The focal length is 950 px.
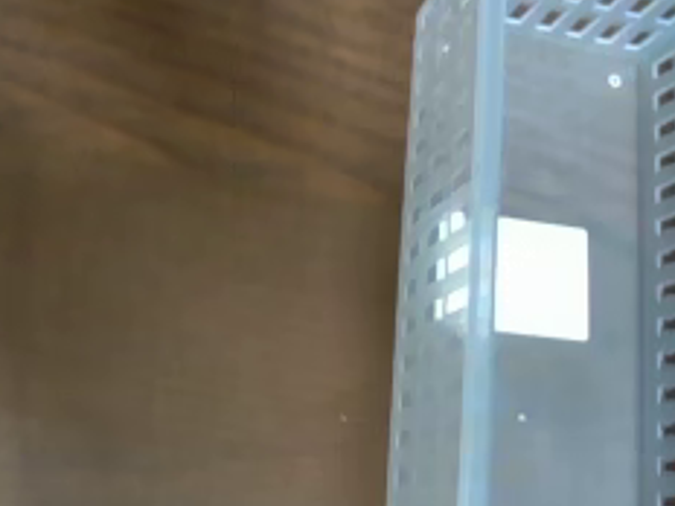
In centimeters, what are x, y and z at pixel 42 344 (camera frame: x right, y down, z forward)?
(-10.1, 3.1, 31.3)

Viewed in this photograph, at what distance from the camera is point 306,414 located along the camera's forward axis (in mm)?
338

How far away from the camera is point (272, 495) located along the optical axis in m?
0.327

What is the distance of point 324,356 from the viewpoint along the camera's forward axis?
346mm

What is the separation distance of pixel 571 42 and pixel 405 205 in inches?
4.10

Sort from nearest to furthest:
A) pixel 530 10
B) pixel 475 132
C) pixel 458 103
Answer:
pixel 475 132 → pixel 458 103 → pixel 530 10

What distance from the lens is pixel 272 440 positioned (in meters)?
0.332

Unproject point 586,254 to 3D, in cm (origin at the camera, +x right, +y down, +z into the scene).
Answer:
(9.7, 0.1, 38.9)

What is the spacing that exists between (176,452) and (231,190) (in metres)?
0.098

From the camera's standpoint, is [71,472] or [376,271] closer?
[71,472]

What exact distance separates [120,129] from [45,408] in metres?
0.104

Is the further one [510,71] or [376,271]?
[510,71]

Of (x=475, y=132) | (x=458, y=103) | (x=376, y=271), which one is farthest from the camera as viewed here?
(x=376, y=271)

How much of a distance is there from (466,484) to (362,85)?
177 mm

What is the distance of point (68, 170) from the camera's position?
1.085 feet

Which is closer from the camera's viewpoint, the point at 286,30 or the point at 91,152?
the point at 91,152

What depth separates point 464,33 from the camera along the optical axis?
32.6 centimetres

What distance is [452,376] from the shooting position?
28.2cm

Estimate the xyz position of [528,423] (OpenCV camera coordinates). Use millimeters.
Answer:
(71, 65, 362)

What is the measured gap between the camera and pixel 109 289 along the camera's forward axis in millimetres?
325

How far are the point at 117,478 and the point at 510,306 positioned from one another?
16.2 centimetres

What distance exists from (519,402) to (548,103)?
4.86 inches

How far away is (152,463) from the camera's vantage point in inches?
12.42
